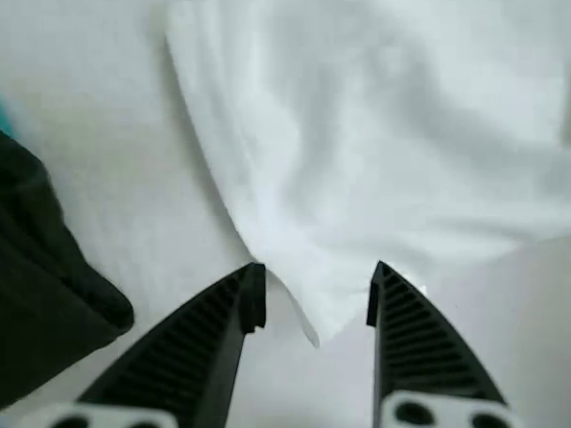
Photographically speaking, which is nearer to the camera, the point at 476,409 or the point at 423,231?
the point at 476,409

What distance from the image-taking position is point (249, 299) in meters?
0.121

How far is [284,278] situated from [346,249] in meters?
0.033

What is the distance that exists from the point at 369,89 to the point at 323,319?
11.0 cm

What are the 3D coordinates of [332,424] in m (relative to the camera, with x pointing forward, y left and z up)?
(0.236, -0.026, -0.115)

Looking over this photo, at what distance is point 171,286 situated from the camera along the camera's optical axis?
0.704 ft

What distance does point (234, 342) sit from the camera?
4.36 inches

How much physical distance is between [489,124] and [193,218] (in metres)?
0.138

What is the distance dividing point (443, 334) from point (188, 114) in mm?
138

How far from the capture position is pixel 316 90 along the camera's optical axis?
0.186m

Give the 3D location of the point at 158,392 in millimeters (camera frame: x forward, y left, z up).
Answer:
(84, 25, -35)

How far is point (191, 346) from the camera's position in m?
0.097

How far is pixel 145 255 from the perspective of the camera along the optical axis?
21.0cm

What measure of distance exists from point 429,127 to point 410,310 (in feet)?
0.359

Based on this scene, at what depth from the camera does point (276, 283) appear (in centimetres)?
21.3

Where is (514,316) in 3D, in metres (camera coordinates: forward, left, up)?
(0.214, -0.113, -0.050)

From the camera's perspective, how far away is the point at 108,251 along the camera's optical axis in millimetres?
210

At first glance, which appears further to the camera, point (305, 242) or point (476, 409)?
point (305, 242)

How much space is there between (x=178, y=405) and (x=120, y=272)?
0.476ft

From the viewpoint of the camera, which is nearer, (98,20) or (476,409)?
(476,409)

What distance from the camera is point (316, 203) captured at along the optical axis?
0.664 feet
